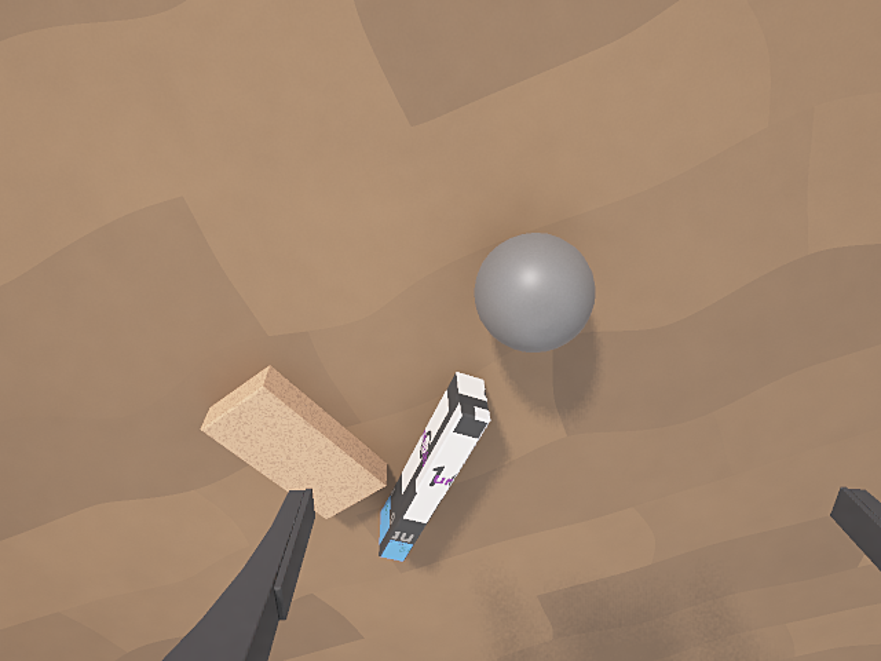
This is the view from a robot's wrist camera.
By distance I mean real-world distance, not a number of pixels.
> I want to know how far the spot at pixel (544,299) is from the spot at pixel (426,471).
10 cm
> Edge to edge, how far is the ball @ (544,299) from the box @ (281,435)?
8 cm
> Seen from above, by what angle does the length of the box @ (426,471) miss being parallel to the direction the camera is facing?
27 degrees
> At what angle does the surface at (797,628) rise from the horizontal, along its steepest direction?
0 degrees
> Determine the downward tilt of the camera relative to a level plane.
56 degrees
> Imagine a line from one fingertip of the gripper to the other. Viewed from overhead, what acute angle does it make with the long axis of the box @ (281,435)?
53 degrees
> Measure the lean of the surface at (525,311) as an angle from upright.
67 degrees
